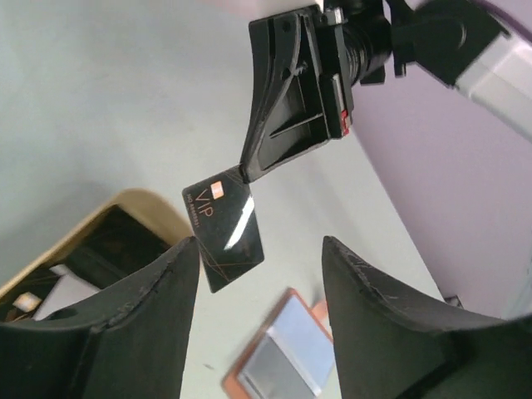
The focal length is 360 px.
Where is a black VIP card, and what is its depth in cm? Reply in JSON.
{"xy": [219, 199], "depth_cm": 24.8}
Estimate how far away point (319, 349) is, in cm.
43.9
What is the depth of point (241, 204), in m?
0.259
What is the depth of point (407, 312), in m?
0.071
